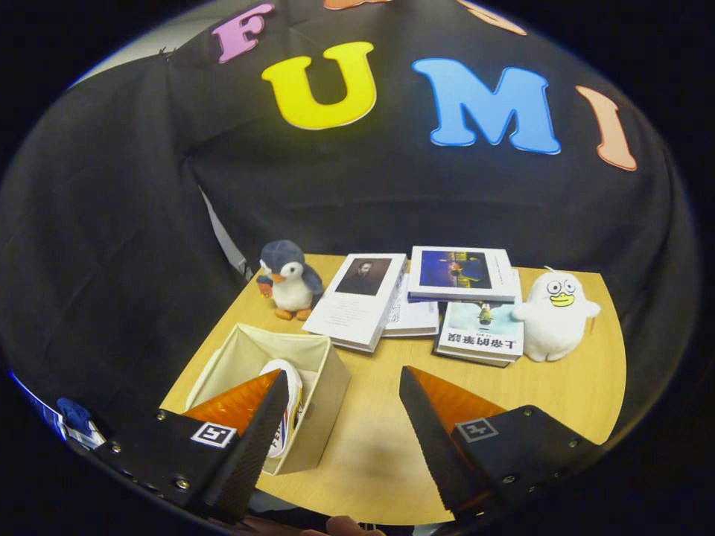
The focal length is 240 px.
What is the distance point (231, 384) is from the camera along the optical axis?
0.36 metres

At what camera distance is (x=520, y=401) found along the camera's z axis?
0.32 meters

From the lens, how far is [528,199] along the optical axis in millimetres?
546

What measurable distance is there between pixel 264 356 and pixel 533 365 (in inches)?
22.87

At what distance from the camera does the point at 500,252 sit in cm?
55.2

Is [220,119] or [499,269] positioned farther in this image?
[220,119]

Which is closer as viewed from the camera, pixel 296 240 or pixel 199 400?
pixel 199 400

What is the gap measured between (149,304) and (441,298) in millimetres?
1053

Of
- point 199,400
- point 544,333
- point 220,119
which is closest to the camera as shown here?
point 199,400

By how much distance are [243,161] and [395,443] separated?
1034 millimetres

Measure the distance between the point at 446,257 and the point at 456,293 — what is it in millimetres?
131

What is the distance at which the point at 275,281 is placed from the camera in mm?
534

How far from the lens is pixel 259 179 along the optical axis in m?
0.79

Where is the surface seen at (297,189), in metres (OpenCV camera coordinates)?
(-0.202, -0.312, 0.784)

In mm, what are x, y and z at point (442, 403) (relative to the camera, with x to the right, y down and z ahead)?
(41, 72, 93)

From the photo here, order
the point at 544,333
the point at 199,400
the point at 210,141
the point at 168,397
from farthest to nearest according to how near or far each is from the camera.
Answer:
the point at 210,141 > the point at 168,397 > the point at 544,333 > the point at 199,400

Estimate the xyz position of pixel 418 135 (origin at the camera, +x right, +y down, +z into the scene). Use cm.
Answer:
(16.4, -40.1, 54.1)

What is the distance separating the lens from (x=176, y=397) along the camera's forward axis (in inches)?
17.32

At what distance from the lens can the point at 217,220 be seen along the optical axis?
1.04 meters

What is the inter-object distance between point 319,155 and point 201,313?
94.4cm

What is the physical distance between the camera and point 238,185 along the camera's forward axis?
83.5 centimetres

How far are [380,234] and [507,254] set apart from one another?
1.437 feet

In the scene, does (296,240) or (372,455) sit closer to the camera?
(372,455)
